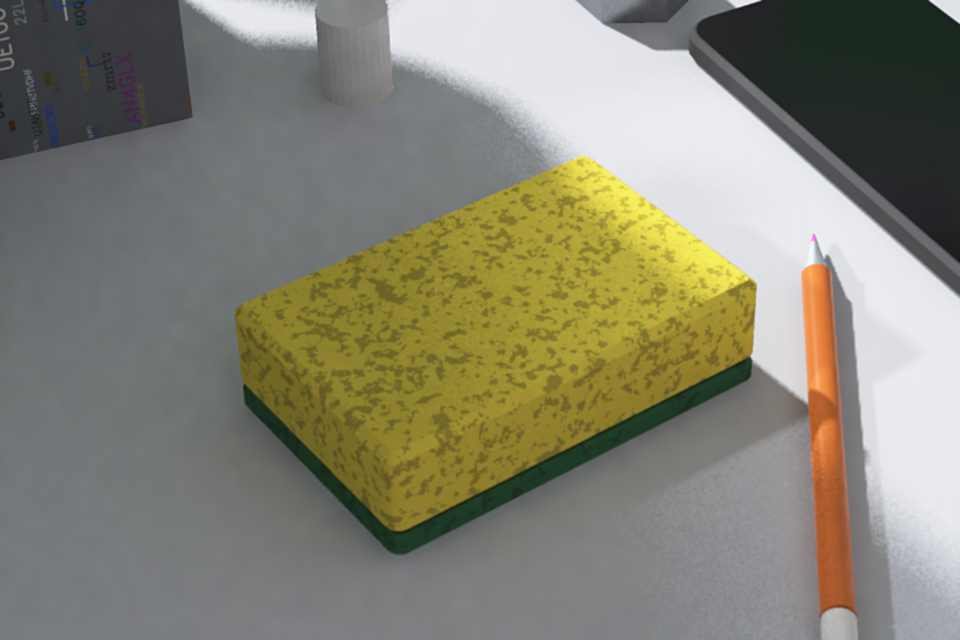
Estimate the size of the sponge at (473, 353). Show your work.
Physical size: about 10.6 cm
Opposite edges: (287, 447), (700, 240)
Size in pixels = sqrt((700 - 287)^2 + (447 - 240)^2) = 462 px
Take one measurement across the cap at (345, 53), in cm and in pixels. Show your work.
Physical size: about 1.9 cm
Opposite edges: (318, 55), (390, 51)
Size in pixels = sqrt((390 - 318)^2 + (55 - 51)^2) = 72 px
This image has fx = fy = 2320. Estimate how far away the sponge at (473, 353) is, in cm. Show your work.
Depth = focal length * physical size / size in pixels = 2320 * 10.6 / 462 = 53.2 cm
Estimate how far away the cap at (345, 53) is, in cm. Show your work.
Depth = focal length * physical size / size in pixels = 2320 * 1.9 / 72 = 61.2 cm
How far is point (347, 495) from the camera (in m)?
0.504
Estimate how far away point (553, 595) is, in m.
0.486
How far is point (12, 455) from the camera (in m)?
0.524
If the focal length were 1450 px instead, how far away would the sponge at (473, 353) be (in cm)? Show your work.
Depth = focal length * physical size / size in pixels = 1450 * 10.6 / 462 = 33.3 cm
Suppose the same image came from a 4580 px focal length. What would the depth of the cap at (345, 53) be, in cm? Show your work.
Depth = focal length * physical size / size in pixels = 4580 * 1.9 / 72 = 120.9 cm
